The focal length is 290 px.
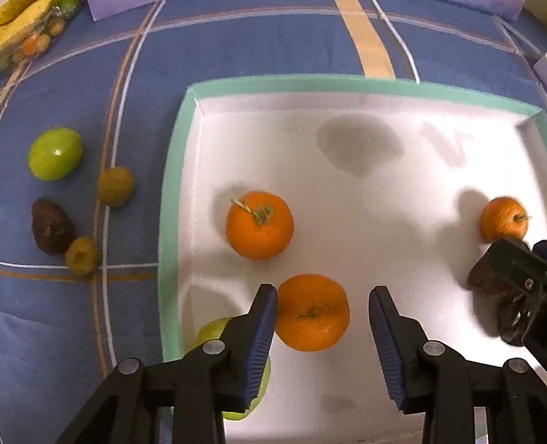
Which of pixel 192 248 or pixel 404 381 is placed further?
pixel 192 248

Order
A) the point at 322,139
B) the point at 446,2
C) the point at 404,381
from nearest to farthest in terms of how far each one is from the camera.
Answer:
the point at 404,381 < the point at 322,139 < the point at 446,2

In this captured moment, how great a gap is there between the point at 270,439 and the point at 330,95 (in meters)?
0.22

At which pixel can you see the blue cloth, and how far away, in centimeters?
(268,43), 20.9 centimeters

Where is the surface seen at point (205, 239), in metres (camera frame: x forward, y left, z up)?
(0.167, 0.040, -0.010)

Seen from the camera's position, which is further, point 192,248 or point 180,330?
point 192,248

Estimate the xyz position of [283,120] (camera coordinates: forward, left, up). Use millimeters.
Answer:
(188, -6, 68)

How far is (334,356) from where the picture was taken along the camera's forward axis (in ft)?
0.48

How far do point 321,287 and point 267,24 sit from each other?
226 millimetres

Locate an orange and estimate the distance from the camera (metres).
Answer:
(312, 311), 0.123 metres

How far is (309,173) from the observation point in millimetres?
177

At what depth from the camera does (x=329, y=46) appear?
0.20 m

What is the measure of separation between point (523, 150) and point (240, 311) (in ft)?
0.85

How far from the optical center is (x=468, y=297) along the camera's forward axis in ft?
0.49

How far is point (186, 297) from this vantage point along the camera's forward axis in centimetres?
15.3

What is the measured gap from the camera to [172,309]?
137 mm

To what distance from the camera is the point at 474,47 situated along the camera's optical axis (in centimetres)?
21.7

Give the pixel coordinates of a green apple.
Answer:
(55, 154)

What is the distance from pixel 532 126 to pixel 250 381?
287 millimetres

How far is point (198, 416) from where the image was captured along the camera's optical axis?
0.174 ft
